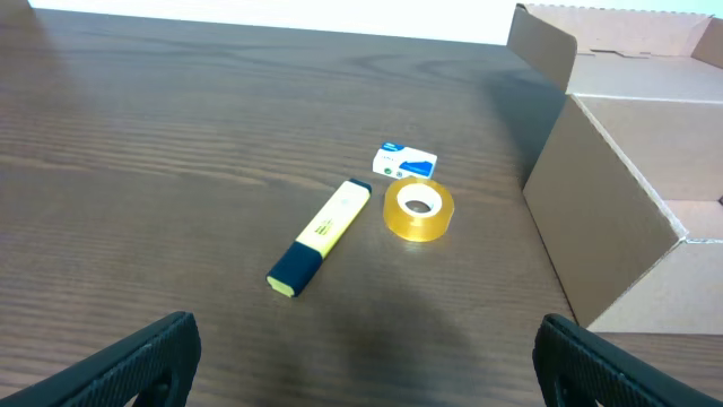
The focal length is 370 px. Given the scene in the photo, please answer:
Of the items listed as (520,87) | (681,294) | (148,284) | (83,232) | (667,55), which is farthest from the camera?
(520,87)

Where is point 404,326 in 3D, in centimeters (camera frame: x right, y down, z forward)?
(2.7, 8.0, 23.9)

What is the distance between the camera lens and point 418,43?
55.2 centimetres

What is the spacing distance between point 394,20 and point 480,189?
1.141 ft

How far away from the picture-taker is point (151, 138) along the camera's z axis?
357mm

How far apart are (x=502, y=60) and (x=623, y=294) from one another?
0.42 meters

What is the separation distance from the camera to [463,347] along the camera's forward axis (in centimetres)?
23.1

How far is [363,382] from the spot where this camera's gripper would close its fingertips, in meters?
0.14

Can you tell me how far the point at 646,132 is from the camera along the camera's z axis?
0.28 metres

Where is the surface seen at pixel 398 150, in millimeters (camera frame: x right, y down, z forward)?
(31, -48, 339)

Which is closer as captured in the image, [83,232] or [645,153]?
[83,232]

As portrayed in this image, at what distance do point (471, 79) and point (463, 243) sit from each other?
0.916 ft

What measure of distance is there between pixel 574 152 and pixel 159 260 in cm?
30.0

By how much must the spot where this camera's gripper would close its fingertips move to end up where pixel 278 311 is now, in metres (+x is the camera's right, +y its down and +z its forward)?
(-0.055, 0.037, 0.145)

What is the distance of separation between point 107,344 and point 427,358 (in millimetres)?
194

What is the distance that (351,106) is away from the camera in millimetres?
417

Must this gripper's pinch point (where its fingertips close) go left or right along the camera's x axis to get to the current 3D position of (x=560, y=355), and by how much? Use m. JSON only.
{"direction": "right", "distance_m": 0.046}

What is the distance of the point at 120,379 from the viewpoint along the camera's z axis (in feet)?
0.22

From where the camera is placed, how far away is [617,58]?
0.35m

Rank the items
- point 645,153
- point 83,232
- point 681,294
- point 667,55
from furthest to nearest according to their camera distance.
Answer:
point 667,55, point 645,153, point 83,232, point 681,294

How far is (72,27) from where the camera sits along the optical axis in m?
0.52

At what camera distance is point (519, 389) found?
0.706 ft

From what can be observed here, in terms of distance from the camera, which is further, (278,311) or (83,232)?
(83,232)

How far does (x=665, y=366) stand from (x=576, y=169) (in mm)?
136

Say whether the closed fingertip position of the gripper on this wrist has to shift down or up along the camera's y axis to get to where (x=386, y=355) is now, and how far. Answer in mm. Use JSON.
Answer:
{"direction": "down", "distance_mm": 60}

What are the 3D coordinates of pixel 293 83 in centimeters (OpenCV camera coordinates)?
(-8.6, -14.6, 44.6)

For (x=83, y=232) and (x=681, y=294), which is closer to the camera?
(x=681, y=294)
